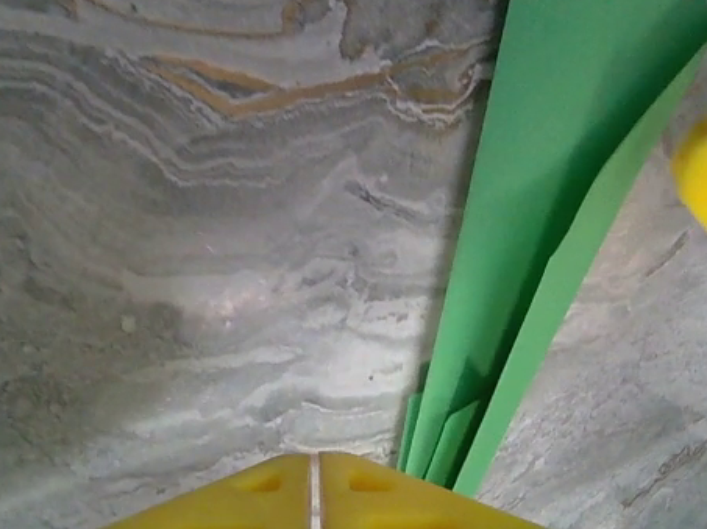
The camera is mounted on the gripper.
How distant is the spot at (150, 120) from the spot at (144, 400), in cm?

The straight-line distance between the spot at (144, 400) and the spot at (150, 120) is 4.6 cm.

How distant is the spot at (470, 436) from the spot at (38, 409), in cm?

The straight-line distance between the spot at (38, 409) and the spot at (470, 436) is 11.0 cm.

How distant is the spot at (451, 278) from the spot at (365, 33), in cm?

The straight-line distance between the spot at (365, 33) and the spot at (451, 278) is 5.9 cm.

Compute the depth of the spot at (194, 241) in camera coordinates. I need it in cm.

The distance between the lens and the spot at (194, 241) is 9.5 cm.

The spot at (150, 120) is how far from the camera, in cm?

Relative to the camera, the spot at (150, 120) sits at a depth of 8.5 cm.

